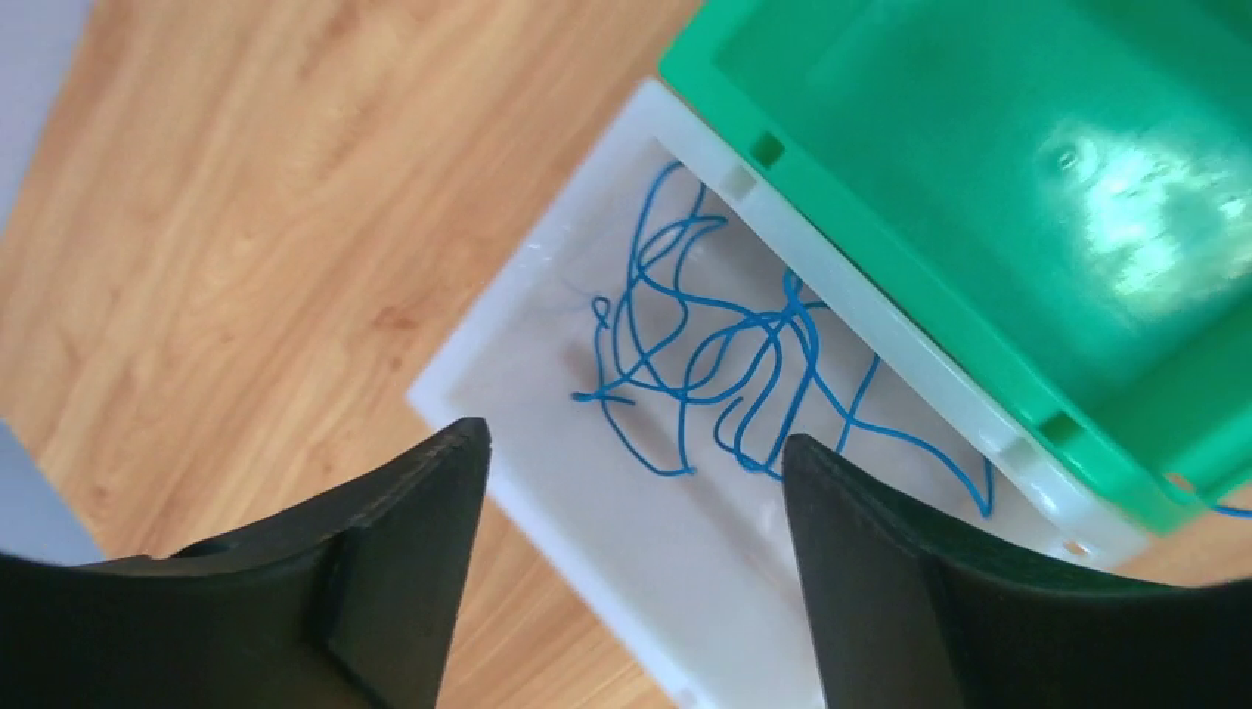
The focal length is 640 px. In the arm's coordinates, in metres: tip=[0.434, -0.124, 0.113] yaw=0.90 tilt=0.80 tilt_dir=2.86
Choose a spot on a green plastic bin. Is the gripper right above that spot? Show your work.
Green plastic bin: at (1001, 141)
Where the gripper would land: (735, 376)
Offset right in the picture: about 0.083 m
Offset up in the picture: about 0.081 m
Picture right, in the arm's axes = (cos(yaw), sin(yaw)) = (cos(0.90), sin(0.90)) = (0.622, 0.783)
Picture up, in the arm's axes = (-sin(yaw), cos(yaw)) = (-0.783, 0.622)
Move = offset right * picture right + offset up * picture up = 0.083 * (0.622, 0.783) + 0.081 * (-0.783, 0.622) = (-0.012, 0.115) m
Target = tip + move = (0.434, -0.124) + (-0.012, 0.115) = (0.422, -0.009) m
Length of the move = sqrt((-0.012)^2 + 0.115^2) = 0.116 m
Lined up (within 0.02 m)? 0.116 >= 0.02, so no
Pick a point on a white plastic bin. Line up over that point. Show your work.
White plastic bin: at (666, 547)
Where the gripper would land: (735, 376)
Offset right in the picture: about -0.013 m
Offset up in the picture: about -0.055 m
Picture right, in the arm's axes = (cos(yaw), sin(yaw)) = (cos(0.90), sin(0.90)) = (0.622, 0.783)
Picture up, in the arm's axes = (-sin(yaw), cos(yaw)) = (-0.783, 0.622)
Move = offset right * picture right + offset up * picture up = -0.013 * (0.622, 0.783) + (-0.055) * (-0.783, 0.622) = (0.035, -0.044) m
Target = tip + move = (0.434, -0.124) + (0.035, -0.044) = (0.469, -0.168) m
Length of the move = sqrt(0.035^2 + (-0.044)^2) = 0.056 m
Lined up to begin with (within 0.02 m)? 0.056 >= 0.02, so no
